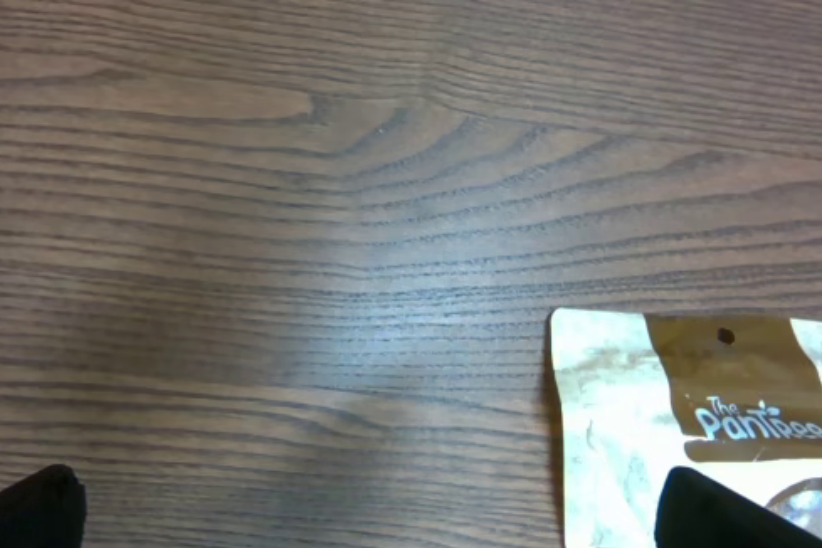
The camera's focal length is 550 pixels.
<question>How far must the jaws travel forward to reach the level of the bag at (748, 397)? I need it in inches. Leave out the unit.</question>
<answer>4.6</answer>
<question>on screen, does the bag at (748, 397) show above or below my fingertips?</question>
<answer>above</answer>
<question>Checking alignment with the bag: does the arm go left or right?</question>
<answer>right</answer>
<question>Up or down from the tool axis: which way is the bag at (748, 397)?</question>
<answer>down</answer>
